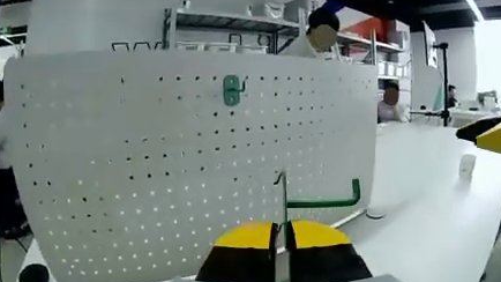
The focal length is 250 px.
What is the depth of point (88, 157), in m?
0.239
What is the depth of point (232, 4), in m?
2.943
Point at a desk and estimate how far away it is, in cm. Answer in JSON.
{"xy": [424, 229], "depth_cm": 43.4}
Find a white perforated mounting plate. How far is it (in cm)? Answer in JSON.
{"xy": [135, 160], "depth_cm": 27.6}
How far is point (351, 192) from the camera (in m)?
0.525
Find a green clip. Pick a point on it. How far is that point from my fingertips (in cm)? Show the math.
Where the fingertips would meet: at (272, 201), depth ≈ 12.4 cm
Green clip: at (232, 91), depth ≈ 34.8 cm
Ahead = object depth − fingertip depth = 34.8 − 12.4 = 22.4 cm
Right of the fingertips ≈ -6.2 cm
Down from the fingertips ≈ -7.2 cm
Distance = √(ahead² + right² + down²) = √(22.4² + (-6.2)² + (-7.2)²) = 24.3 cm
